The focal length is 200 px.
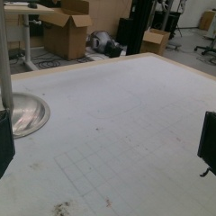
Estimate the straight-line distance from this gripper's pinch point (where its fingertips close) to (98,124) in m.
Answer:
0.249

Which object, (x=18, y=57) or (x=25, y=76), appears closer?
(x=25, y=76)

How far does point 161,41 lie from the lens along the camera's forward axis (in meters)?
2.641

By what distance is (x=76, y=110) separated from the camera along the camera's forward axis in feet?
1.274

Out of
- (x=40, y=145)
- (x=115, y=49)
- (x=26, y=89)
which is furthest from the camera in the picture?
(x=115, y=49)

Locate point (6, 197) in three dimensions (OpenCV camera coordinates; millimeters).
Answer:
(-117, 104, 214)

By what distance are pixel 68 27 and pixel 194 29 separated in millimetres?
3899

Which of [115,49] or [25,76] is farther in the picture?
[115,49]

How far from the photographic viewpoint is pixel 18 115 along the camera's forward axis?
0.332 meters

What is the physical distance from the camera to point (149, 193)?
259 millimetres

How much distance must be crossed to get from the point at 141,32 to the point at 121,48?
0.945 meters

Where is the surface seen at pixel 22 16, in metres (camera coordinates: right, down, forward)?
(-0.818, -0.880, 1.791)

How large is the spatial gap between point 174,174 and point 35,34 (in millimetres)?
2625

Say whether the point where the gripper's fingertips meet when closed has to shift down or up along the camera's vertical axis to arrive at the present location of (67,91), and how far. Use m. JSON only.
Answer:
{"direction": "up", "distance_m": 0.046}

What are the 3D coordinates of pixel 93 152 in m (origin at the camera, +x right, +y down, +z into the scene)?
(-0.022, 0.069, 0.301)

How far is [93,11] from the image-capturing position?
2860mm

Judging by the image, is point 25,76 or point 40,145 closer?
point 40,145

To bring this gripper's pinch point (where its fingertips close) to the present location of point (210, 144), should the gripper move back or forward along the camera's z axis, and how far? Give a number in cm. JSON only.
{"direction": "back", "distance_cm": 3.3}

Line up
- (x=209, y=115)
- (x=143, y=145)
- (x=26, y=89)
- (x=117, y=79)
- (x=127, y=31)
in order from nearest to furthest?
1. (x=209, y=115)
2. (x=143, y=145)
3. (x=26, y=89)
4. (x=117, y=79)
5. (x=127, y=31)

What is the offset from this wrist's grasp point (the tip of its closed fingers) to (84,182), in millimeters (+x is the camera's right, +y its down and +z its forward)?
(-28, 89, 139)

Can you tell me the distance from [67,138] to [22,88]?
192mm

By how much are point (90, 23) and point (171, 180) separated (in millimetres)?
2249

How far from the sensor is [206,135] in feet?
0.271

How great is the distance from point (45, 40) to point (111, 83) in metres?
2.276

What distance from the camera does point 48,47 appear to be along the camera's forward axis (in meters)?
2.498

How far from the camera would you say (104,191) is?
0.248m

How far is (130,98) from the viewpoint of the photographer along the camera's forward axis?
1.530 feet
